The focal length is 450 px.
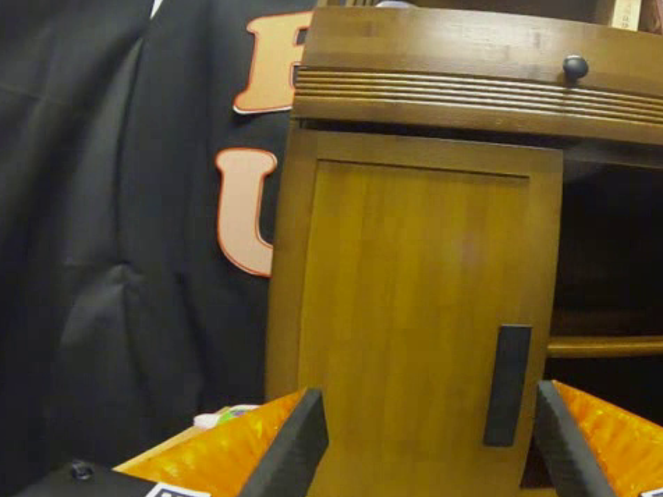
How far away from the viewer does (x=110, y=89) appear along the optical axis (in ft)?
3.243

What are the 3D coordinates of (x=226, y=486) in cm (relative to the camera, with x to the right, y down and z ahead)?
(-3.0, 7.0, 9.8)

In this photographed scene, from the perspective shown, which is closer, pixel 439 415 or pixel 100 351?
pixel 439 415

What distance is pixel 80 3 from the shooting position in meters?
0.791

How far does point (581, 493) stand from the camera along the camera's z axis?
0.084m

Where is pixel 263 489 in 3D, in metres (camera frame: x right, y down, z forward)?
(-0.021, 0.071, 0.099)

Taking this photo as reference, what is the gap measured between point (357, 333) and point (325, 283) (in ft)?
0.214

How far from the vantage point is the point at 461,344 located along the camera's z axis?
41.7cm

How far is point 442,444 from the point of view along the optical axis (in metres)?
0.423

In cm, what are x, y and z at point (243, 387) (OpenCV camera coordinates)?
(-24.9, 42.4, 113.6)

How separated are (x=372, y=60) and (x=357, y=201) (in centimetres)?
17.2

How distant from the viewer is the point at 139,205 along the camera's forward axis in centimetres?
108.2

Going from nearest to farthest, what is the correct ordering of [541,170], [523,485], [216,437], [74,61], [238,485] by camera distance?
[238,485] < [216,437] < [541,170] < [523,485] < [74,61]

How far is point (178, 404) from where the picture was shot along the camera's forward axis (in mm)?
1140

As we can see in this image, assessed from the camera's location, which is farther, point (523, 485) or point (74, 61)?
point (74, 61)

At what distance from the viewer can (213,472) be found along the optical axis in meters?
0.104

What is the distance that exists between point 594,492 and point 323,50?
490 millimetres

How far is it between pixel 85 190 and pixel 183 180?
28.5 centimetres

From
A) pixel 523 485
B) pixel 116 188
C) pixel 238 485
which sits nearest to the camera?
pixel 238 485

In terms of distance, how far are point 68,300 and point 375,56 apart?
0.887 metres

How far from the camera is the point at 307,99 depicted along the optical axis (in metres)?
0.446

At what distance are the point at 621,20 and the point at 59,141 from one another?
1113 millimetres
